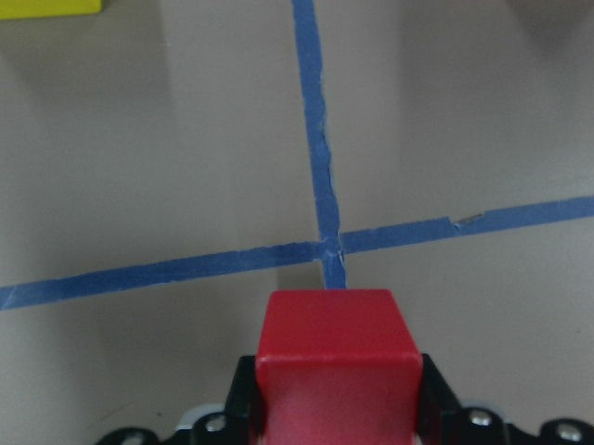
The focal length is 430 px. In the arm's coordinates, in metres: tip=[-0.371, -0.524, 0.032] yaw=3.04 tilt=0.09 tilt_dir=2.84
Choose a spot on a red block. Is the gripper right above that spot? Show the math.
Red block: at (339, 366)
Going straight down, the gripper lands at: (332, 378)
Gap right in the picture: about -0.002 m
Gap up in the picture: about 0.016 m
Picture right, in the arm's axes = (cos(yaw), sin(yaw)) = (cos(3.04), sin(3.04)) = (-0.995, 0.101)
Picture up, in the arm's axes = (-sin(yaw), cos(yaw)) = (-0.101, -0.995)
Move = gap right * picture right + gap up * picture up = -0.002 * (-0.995, 0.101) + 0.016 * (-0.101, -0.995) = (0.000, -0.016) m
Goal = tip + move = (-0.371, -0.524) + (0.000, -0.016) = (-0.371, -0.540) m
Length of the move = sqrt(0.000^2 + (-0.016)^2) = 0.016 m
Lined up (within 0.02 m)? 0.016 < 0.02, so yes
